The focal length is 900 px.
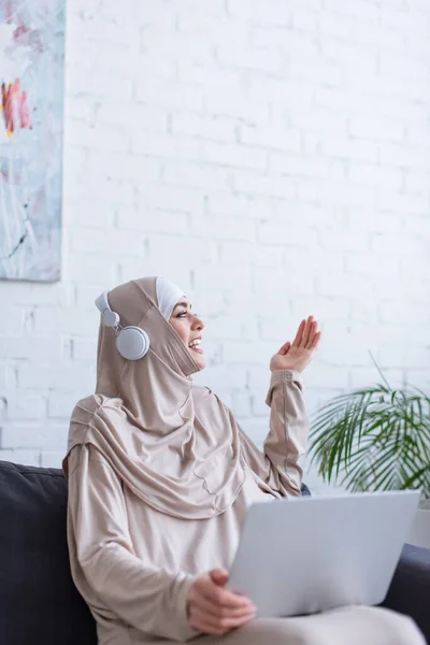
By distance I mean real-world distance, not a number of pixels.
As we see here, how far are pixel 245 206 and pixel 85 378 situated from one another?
29.4 inches

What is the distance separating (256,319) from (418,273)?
2.19 feet

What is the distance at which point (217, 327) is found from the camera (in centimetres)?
278

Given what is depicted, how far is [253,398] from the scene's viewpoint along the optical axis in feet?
9.25

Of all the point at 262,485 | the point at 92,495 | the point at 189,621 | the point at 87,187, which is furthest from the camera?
the point at 87,187

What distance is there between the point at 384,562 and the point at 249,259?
1.37m

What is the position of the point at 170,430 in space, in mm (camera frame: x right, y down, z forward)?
(-101, 244, 2045)

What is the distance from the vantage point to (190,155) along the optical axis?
2.76 meters

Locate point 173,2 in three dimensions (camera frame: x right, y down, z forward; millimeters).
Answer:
(-126, -970, 2742)

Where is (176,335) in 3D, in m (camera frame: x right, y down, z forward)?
(-0.09, 0.03, 2.06)

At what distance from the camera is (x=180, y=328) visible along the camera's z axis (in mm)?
2100

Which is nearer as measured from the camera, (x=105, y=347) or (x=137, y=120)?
(x=105, y=347)

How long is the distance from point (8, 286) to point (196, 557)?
1.01m

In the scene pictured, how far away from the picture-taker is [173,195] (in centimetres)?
273

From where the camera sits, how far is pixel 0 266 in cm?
246

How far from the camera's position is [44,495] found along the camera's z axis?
6.50ft

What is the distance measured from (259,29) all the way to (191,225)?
680mm

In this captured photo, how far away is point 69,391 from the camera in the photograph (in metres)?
2.56

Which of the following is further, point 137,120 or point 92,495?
point 137,120

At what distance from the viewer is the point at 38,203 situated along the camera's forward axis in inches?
98.7

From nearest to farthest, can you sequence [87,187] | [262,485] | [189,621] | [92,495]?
[189,621], [92,495], [262,485], [87,187]

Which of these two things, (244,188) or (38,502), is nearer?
(38,502)

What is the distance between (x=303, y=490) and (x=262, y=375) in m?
0.57
